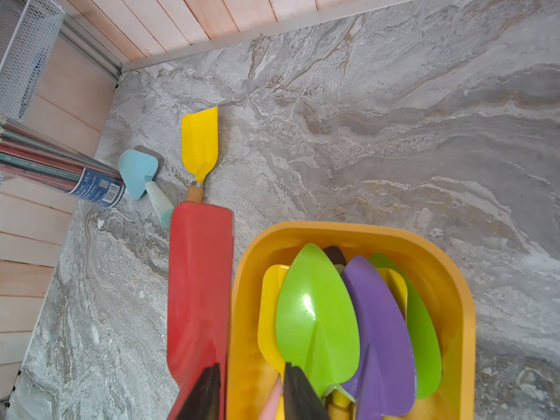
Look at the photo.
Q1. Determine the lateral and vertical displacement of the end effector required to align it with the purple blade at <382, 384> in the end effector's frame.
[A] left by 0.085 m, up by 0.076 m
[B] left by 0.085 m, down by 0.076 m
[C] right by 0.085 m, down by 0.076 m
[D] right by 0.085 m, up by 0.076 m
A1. [C]

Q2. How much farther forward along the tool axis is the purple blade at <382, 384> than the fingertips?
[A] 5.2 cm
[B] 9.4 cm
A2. [A]

